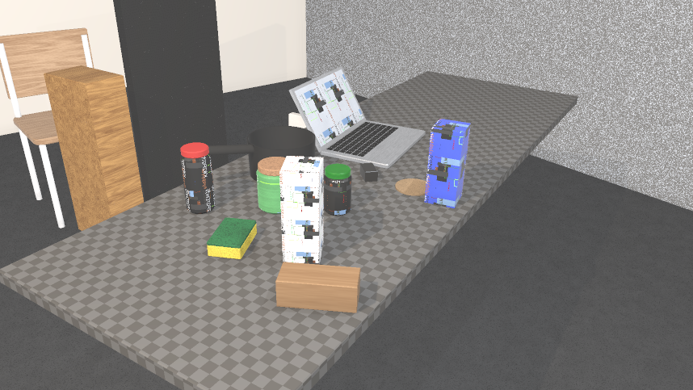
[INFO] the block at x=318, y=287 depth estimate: 0.92 m
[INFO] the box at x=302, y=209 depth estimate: 1.00 m
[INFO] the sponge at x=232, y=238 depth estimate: 1.08 m
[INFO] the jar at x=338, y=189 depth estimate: 1.20 m
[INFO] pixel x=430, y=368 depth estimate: 1.93 m
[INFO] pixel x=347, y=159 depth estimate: 1.51 m
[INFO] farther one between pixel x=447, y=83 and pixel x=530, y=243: pixel x=530, y=243
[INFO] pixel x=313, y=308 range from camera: 0.94 m
